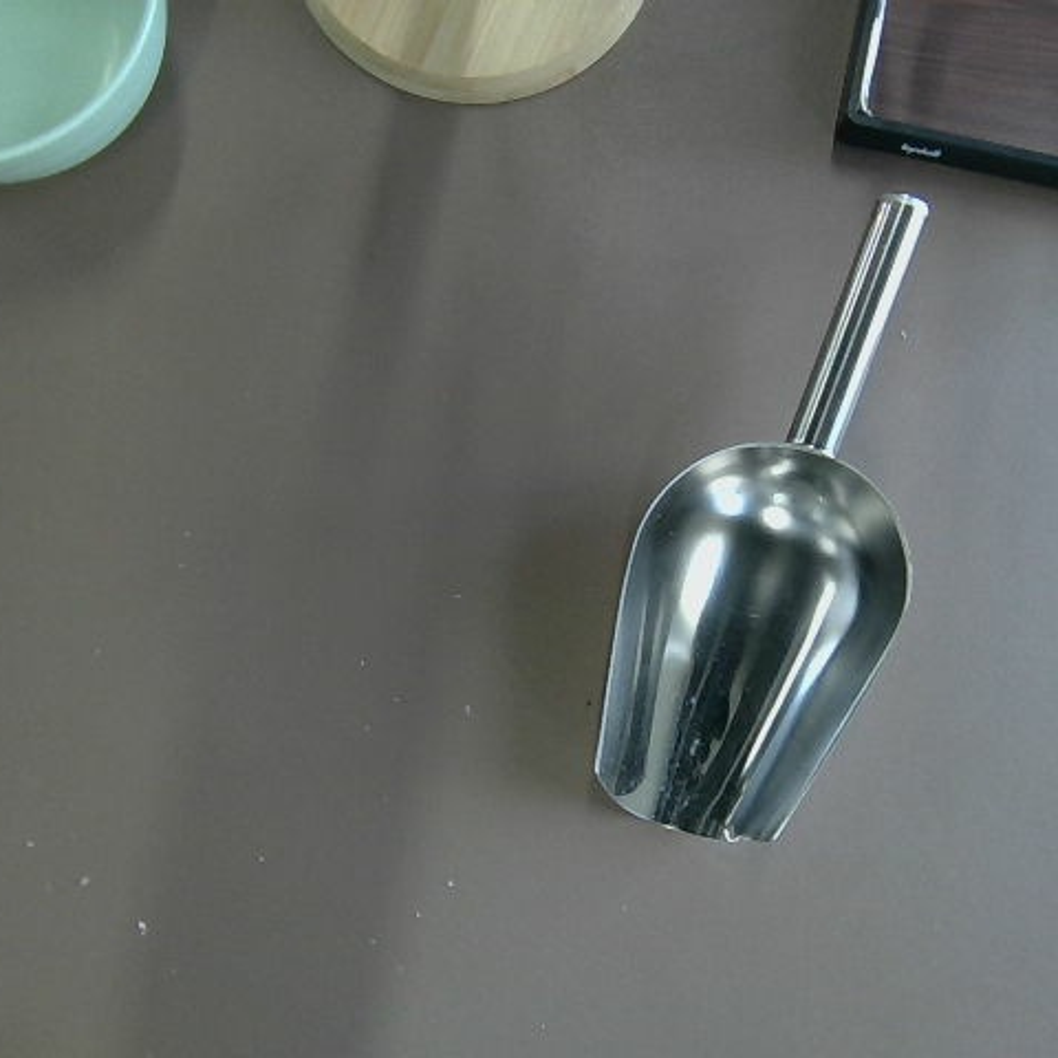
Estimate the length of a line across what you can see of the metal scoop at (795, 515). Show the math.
True size ~ 8.2 cm
Opposite edges: (693, 465), (906, 571)
Size in pixels = sqrt((906 - 693)**2 + (571 - 465)**2) = 238 px
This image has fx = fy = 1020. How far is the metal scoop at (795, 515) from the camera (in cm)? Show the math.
Depth = focal length * true size / size in pixels = 1020 * 8.2 / 238 = 35.1 cm
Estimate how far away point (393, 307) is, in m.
0.40
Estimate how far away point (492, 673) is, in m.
0.39
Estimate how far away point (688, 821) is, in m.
0.37
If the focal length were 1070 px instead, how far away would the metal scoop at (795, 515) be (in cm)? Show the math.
Depth = focal length * true size / size in pixels = 1070 * 8.2 / 238 = 36.9 cm
